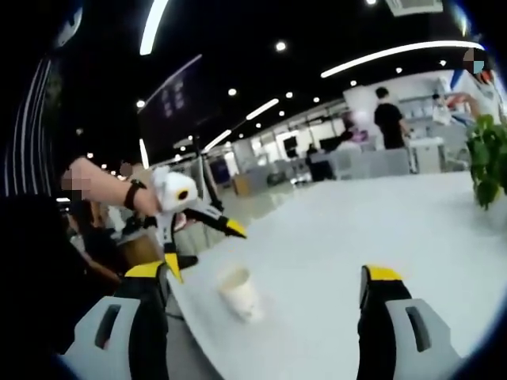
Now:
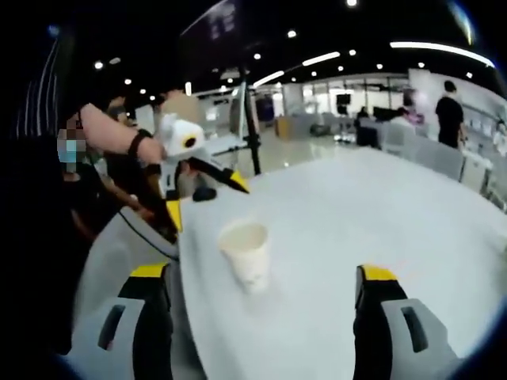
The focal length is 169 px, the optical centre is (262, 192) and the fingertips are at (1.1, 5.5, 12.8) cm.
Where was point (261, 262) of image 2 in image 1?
[249, 293]
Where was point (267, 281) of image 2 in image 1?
[261, 311]
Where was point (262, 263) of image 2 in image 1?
[251, 294]
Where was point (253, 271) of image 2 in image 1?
[247, 303]
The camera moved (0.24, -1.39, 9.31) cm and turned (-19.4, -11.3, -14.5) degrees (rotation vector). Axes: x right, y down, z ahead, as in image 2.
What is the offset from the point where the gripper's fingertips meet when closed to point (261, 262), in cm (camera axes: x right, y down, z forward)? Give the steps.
Same point in image 1: (249, 293)
Lens distortion: too large to triangulate
Depth ≈ 21.0 cm
Right of the camera ≈ -0.2 cm
Down from the camera ≈ 9.3 cm
Offset = (right, down, depth) - fingertips = (-0.2, 9.3, 21.0) - (1.1, 5.5, 12.8) = (-1.3, 3.8, 8.2) cm
Is that point where the fingertips would close? no
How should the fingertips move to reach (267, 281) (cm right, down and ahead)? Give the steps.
Same point in image 1: (261, 311)
Lens distortion: too large to triangulate
Depth ≈ 24.4 cm
Right of the camera ≈ 0.8 cm
Down from the camera ≈ 14.2 cm
Offset = (right, down, depth) - fingertips = (0.8, 14.2, 24.4) - (1.1, 5.5, 12.8) = (-0.3, 8.7, 11.6) cm
Is that point where the fingertips would close? no
